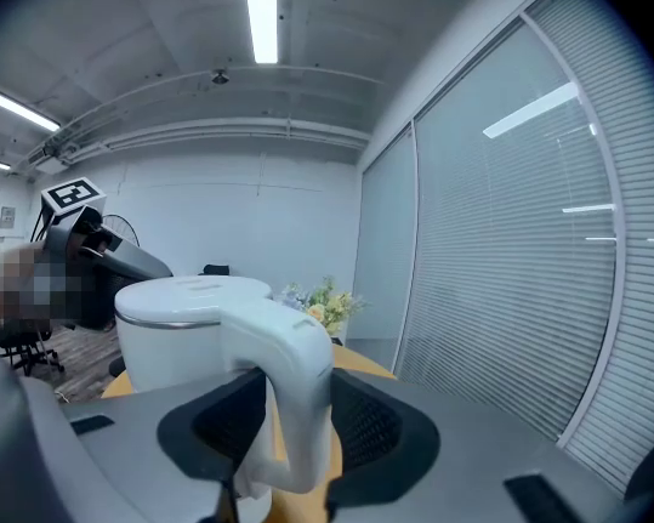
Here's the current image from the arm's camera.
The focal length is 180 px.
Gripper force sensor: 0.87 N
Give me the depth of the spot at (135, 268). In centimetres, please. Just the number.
12.3

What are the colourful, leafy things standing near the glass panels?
They are a bunch of flowers with some greenery.

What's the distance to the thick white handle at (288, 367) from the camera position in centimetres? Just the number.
8.5

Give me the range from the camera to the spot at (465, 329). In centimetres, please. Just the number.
75.5

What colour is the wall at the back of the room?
White

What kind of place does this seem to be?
An indoor office or workshop space

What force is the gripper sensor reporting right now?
The gripper force sensor reports 0.87 N.

